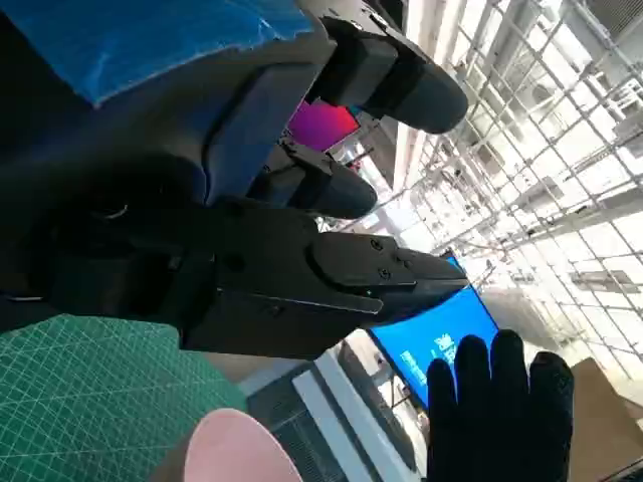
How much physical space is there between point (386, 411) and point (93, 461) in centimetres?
101.6

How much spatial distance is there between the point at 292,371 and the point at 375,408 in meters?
0.284

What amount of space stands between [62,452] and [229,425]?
0.415 feet

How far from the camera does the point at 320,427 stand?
40.62 inches

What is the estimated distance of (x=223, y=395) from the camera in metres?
0.538

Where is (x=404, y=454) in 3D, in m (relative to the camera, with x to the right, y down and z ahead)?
(0.234, 0.586, 1.085)

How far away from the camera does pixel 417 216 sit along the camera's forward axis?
469.6 cm

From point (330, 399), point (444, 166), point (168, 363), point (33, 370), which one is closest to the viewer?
point (33, 370)

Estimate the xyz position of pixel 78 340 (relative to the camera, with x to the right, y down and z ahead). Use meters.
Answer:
(-0.220, 0.089, 0.355)

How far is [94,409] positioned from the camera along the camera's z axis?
329mm

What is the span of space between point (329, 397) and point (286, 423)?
285 mm

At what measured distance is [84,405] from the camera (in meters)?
0.322

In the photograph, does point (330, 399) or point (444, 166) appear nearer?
point (330, 399)

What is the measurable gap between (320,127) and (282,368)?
0.871 m

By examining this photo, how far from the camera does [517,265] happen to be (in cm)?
476.2

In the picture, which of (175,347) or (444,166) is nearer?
(175,347)

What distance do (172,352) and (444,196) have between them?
4.583 meters

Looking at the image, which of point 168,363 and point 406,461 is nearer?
point 168,363

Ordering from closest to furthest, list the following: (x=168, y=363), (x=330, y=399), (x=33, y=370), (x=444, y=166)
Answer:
(x=33, y=370) → (x=168, y=363) → (x=330, y=399) → (x=444, y=166)

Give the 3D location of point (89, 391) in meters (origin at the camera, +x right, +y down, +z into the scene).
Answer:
(-0.198, 0.127, 0.335)

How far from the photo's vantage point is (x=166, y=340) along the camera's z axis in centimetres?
48.8

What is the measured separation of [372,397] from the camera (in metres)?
1.133

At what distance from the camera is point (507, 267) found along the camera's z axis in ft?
15.645
